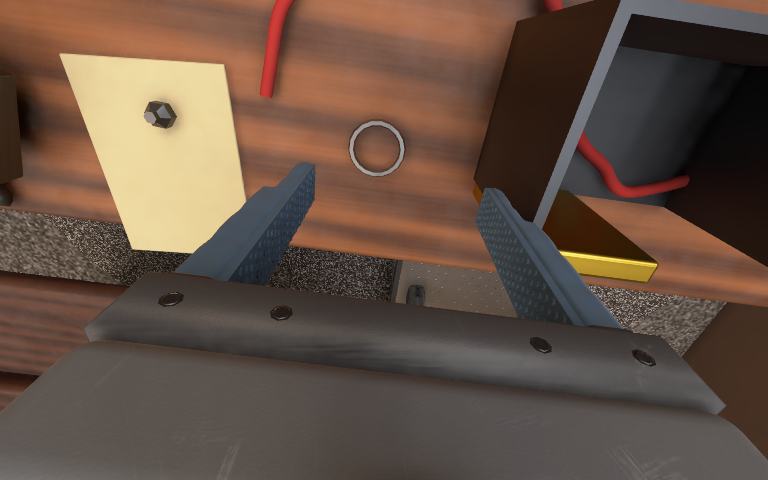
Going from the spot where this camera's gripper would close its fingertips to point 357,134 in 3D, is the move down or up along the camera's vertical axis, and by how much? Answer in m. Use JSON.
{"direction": "up", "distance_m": 0.059}

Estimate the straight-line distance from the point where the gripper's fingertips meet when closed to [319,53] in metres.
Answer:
0.137

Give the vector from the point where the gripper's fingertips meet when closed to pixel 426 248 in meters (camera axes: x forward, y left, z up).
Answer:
(0.129, -0.035, -0.038)

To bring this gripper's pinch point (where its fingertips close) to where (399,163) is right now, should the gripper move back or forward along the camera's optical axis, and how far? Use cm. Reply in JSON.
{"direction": "forward", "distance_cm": 8.0}

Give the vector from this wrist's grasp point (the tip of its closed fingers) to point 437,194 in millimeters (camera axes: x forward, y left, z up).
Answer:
(100, -41, 13)

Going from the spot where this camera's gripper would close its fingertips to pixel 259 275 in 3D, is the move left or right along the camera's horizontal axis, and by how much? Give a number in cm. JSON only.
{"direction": "left", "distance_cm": 5.5}

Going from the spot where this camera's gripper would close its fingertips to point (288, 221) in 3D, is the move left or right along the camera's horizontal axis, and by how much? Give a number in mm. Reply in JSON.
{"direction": "left", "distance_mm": 53}

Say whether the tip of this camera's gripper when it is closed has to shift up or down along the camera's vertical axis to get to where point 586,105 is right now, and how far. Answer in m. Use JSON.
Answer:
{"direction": "up", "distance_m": 0.030}

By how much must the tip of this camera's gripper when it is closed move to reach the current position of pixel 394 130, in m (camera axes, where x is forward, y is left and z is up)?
(0.067, 0.000, 0.062)

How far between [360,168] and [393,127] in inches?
1.78

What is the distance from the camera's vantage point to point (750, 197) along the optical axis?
229 mm

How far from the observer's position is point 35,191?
31.9cm

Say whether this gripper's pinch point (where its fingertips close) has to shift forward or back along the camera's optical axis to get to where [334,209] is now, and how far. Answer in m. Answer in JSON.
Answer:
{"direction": "forward", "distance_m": 0.111}

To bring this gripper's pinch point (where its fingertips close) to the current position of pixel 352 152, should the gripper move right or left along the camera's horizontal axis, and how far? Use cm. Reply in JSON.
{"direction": "left", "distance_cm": 3.6}

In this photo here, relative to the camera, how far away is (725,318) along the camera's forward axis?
131.2cm

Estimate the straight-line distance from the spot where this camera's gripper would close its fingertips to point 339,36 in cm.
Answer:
13.7

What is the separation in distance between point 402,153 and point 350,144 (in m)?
0.045

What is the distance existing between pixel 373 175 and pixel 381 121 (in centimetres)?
4.6

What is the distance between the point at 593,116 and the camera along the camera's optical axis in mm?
262

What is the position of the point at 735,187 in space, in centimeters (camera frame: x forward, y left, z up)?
(24.0, -25.6, 3.8)
